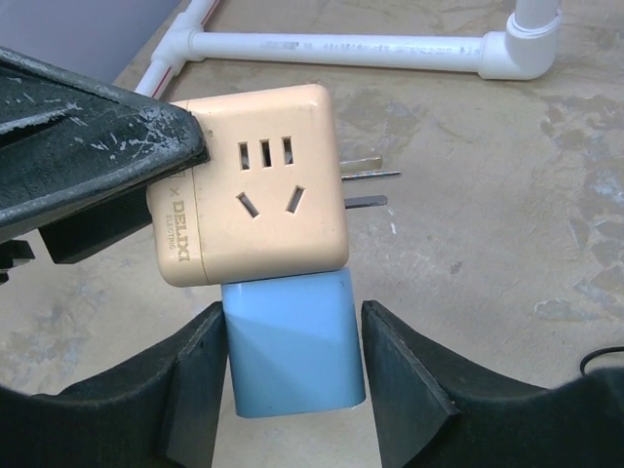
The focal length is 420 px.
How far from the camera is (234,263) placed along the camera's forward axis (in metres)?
0.123

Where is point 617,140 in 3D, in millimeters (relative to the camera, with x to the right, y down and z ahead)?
(204, -62, 285)

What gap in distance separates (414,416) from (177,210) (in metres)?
0.083

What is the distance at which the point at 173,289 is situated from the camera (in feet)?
1.162

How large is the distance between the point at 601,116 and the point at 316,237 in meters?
0.277

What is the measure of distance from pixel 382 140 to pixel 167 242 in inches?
10.24

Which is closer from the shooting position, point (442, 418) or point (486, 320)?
point (442, 418)

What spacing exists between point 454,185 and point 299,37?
205mm

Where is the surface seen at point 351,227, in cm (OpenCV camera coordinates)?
(3.0, -0.5, 32.3)

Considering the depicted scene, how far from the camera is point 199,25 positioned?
479 millimetres

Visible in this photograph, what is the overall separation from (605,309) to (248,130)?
0.236 meters

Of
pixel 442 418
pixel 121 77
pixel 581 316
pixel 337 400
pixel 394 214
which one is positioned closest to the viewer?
pixel 442 418

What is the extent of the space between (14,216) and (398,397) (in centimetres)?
10.2

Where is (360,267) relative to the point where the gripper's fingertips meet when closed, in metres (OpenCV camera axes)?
(0.040, -0.004, 0.159)

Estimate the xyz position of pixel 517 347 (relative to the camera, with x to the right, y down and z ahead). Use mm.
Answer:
(121, 67, 252)

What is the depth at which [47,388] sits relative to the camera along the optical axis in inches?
13.87

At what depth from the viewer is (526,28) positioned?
286mm

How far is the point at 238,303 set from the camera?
0.130 meters

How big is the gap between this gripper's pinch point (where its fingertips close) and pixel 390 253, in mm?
169

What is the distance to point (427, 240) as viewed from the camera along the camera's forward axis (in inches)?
11.77

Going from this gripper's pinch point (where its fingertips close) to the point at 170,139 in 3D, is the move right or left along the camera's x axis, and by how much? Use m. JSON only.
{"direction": "left", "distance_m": 0.033}

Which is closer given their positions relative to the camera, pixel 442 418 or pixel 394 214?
pixel 442 418

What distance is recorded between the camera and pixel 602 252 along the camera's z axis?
0.259m

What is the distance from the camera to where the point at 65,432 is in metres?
0.046

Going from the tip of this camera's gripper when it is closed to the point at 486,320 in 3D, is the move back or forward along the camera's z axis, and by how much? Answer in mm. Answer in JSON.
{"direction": "forward", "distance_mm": 116}

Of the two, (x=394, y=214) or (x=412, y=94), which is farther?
(x=412, y=94)

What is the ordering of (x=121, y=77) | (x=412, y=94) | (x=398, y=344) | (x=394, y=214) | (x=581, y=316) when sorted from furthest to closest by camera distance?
1. (x=121, y=77)
2. (x=412, y=94)
3. (x=394, y=214)
4. (x=581, y=316)
5. (x=398, y=344)
